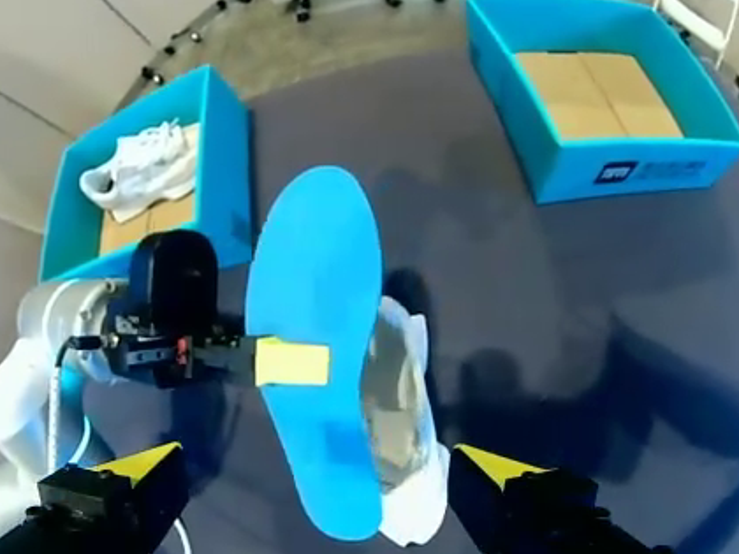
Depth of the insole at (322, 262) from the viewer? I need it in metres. 0.217 m
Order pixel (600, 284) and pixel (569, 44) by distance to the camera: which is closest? pixel (600, 284)
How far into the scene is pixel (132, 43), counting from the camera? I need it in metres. 1.680 m
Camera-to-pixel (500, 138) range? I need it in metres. 0.504 m
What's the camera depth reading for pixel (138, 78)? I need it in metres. 1.876 m
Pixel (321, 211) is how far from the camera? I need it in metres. 0.226 m
